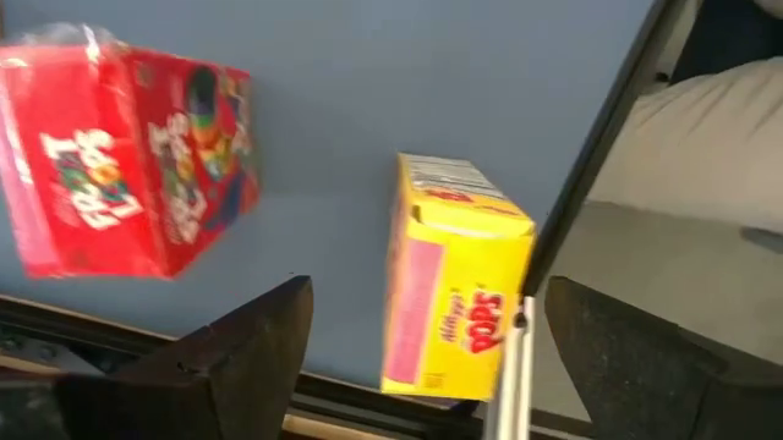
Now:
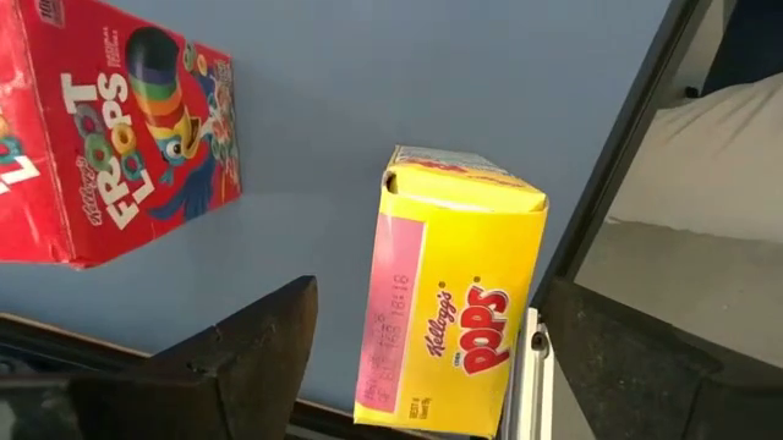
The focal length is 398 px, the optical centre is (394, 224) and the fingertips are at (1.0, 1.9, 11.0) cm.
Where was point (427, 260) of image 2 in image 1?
[444, 272]
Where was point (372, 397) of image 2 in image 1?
[397, 373]
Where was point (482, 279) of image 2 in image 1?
[484, 285]
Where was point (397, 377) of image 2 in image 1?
[417, 357]
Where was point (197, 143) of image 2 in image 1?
[231, 158]
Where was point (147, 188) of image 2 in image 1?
[202, 206]
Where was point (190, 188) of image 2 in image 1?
[228, 199]
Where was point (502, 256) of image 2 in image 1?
[499, 269]
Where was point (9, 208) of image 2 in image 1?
[119, 236]
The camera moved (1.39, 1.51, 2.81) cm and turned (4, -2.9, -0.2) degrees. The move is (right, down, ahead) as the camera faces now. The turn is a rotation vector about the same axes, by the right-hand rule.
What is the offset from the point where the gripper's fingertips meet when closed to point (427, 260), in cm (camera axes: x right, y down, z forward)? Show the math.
Same point in image 1: (444, 272)
Lens distortion: small
Without the rotation = (444, 272) rotated by (-4, 2.9, 0.2) degrees = (465, 301)
Parallax in y = 301 - 260 = 41 px
Pixels from centre = 301 - 224 = 77 px
Depth = (focal length · move down - pixels from centre · move ahead) / parallax = (398 · 1.51 - 77 · 2.81) / 41 = (600.98 - 216.37) / 41 = 384.61 / 41 = 9.4 cm
Right of the camera = (x - centre x) · depth / focal length = (427 - 394) · 9.4 / 398 = 0.8 cm
Down from the camera = (y - centre y) · depth / focal length = (260 - 224) · 9.4 / 398 = 0.9 cm
Offset = (right, down, depth) - fingertips = (0.8, 0.9, 9.4) - (1.0, 1.9, 11.0) = (-0.2, -1.0, -1.6) cm
Between the fingers? maybe
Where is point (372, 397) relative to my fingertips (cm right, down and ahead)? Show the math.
Same point in image 1: (397, 373)
Lens distortion: small
Without the rotation = (397, 373) rotated by (-4, 2.9, 0.2) degrees = (417, 406)
Parallax in x = 417 - 372 = 45 px
Pixels from centre = 417 - 394 = 23 px
Depth = (focal length · move right - pixels from centre · move ahead) / parallax = (398 · 1.39 - 23 · 2.81) / 45 = (553.22 - 64.63) / 45 = 488.59 / 45 = 10.9 cm
Right of the camera = (x - centre x) · depth / focal length = (372 - 394) · 10.9 / 398 = -0.6 cm
Down from the camera = (y - centre y) · depth / focal length = (397 - 224) · 10.9 / 398 = 4.7 cm
Offset = (right, down, depth) - fingertips = (-0.6, 4.7, 10.9) - (1.0, 1.9, 11.0) = (-1.6, 2.8, -0.1) cm
Between the fingers? no
